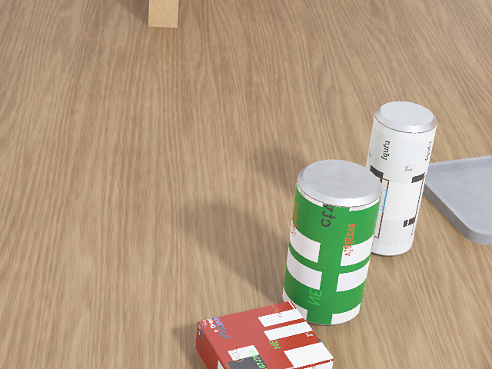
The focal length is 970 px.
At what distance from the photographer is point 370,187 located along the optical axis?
2.423 feet

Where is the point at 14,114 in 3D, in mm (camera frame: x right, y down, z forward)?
(-249, -76, 1048)

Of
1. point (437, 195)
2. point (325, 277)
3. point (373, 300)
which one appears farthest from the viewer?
point (437, 195)

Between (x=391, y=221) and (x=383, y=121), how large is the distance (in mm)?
93

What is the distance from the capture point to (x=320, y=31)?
1.316 meters

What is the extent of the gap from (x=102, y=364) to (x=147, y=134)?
360 mm

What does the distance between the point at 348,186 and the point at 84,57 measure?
0.548 meters

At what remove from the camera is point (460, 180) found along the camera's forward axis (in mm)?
997

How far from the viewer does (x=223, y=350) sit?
0.709 meters

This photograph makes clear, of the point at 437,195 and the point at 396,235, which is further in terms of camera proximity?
the point at 437,195

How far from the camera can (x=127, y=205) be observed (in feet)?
2.996

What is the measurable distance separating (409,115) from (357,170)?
9.2 centimetres

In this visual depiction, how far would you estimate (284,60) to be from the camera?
1.225 m

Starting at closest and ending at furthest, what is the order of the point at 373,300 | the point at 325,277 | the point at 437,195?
the point at 325,277 → the point at 373,300 → the point at 437,195

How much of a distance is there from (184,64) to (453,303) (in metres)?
0.507

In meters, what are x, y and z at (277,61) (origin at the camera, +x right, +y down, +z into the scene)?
(0.040, -0.154, 1.219)

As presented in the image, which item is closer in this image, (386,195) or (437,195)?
(386,195)

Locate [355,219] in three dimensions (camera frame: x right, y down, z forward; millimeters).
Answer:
(82, 26, 729)

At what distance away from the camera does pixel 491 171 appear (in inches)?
40.11

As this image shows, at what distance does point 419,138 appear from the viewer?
809mm

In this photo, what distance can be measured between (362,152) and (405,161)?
8.62 inches

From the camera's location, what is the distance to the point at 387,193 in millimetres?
837

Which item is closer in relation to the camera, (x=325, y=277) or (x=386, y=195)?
(x=325, y=277)
